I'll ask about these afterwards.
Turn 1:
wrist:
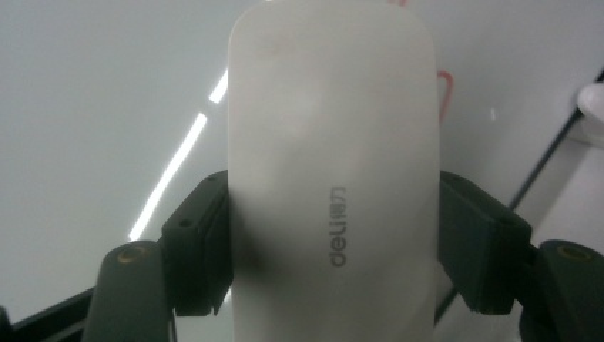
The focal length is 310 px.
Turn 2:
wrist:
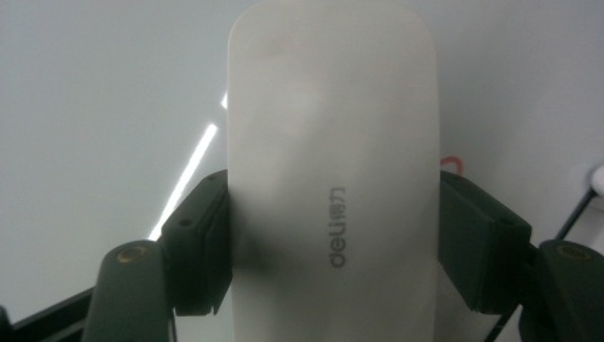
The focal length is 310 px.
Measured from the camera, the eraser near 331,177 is 85mm away.
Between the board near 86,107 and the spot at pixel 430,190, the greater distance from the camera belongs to the board near 86,107.
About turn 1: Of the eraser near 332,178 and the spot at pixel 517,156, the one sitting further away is the spot at pixel 517,156.
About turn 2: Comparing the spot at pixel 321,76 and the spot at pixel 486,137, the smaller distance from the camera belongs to the spot at pixel 321,76.
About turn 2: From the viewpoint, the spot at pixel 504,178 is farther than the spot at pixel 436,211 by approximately 31mm.
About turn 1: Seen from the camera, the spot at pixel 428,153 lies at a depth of 87mm.
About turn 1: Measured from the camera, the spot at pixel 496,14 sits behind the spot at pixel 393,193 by 32mm.
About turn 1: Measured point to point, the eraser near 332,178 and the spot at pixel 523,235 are 45mm apart.
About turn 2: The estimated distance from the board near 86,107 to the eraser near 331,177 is 149mm.
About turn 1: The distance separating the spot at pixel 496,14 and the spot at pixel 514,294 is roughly 105mm.
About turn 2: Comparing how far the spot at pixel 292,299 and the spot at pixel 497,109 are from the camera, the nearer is the spot at pixel 292,299.
